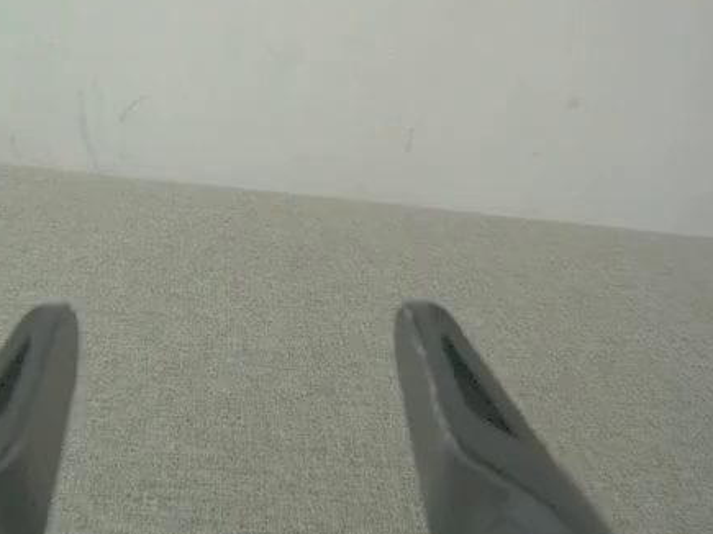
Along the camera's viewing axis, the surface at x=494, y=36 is 63.0 cm out.
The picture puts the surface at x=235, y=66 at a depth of 61.4 cm.
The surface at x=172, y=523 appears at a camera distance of 25.3 cm.
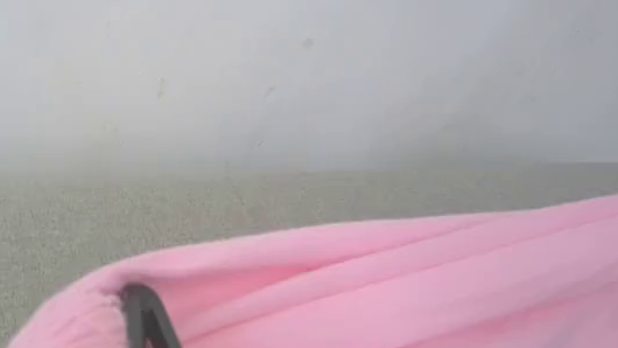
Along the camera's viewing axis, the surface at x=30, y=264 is 29.0 cm out.
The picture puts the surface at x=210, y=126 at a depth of 54.2 cm.
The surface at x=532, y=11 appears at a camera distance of 59.0 cm.
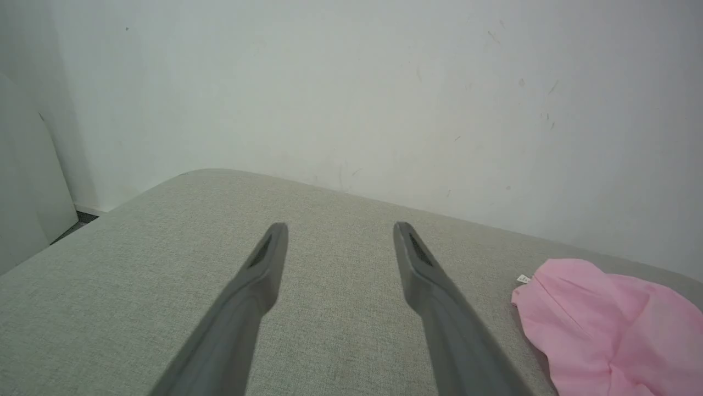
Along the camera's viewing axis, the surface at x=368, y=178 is 65.8 cm out.
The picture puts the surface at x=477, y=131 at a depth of 57.7 cm.
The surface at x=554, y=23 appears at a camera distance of 47.8 cm.
